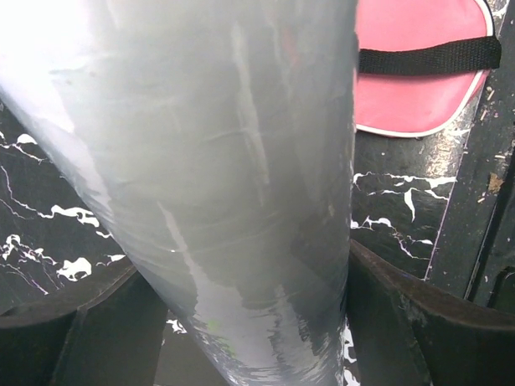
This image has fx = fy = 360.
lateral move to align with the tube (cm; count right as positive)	-1.0
